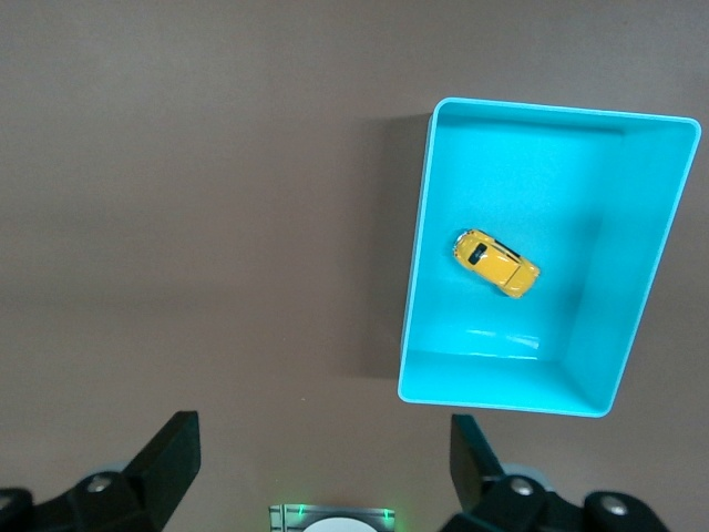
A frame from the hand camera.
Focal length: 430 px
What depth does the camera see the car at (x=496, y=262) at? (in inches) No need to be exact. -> The car at (x=496, y=262) is at a depth of 19 in.
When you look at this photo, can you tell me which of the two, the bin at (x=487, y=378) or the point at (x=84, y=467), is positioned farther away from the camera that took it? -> Of the bin at (x=487, y=378) and the point at (x=84, y=467), the more distant from the viewpoint is the point at (x=84, y=467).
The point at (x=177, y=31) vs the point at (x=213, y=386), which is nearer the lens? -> Out of the point at (x=177, y=31) and the point at (x=213, y=386), closest to the camera is the point at (x=177, y=31).
